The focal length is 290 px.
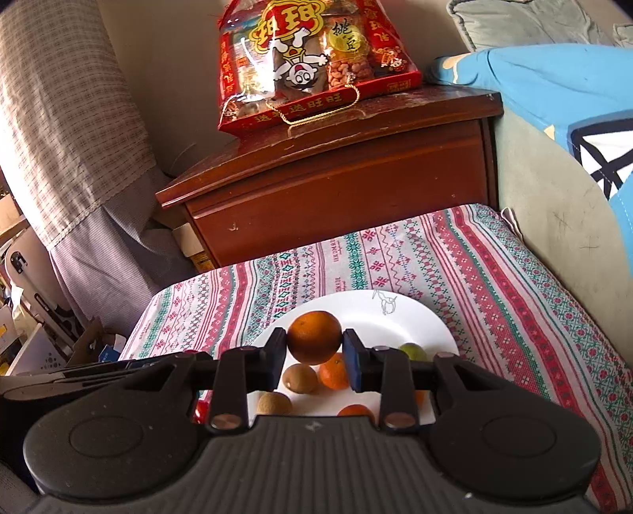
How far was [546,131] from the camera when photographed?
0.614 feet

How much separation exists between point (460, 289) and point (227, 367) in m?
0.262

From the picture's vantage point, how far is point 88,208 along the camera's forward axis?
0.474m

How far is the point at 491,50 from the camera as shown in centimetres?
24.3

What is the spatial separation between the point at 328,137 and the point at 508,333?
279mm

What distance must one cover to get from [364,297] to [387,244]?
0.105 m

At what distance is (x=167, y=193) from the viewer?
1.260 feet

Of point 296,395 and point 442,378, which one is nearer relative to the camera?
point 442,378

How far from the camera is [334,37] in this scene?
0.395 meters

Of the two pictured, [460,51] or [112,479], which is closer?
[112,479]

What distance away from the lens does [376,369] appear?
9.6 cm

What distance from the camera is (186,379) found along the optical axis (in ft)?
0.244

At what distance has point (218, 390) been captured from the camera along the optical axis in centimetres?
6.9

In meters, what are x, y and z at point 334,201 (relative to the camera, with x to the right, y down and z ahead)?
(0.029, -0.086, 0.383)

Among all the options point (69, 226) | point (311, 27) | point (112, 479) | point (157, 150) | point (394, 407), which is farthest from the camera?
point (157, 150)

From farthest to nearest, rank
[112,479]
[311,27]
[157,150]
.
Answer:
[157,150], [311,27], [112,479]

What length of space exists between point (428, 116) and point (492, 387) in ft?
1.045

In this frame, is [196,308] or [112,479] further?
[196,308]

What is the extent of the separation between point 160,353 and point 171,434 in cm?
36.7

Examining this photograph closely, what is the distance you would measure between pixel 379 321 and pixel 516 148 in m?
0.260

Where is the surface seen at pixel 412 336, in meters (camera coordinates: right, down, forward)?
(0.088, 0.062, 0.244)

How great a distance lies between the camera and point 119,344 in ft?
1.752

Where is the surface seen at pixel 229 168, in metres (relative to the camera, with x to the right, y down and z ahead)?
(-0.106, -0.125, 0.352)
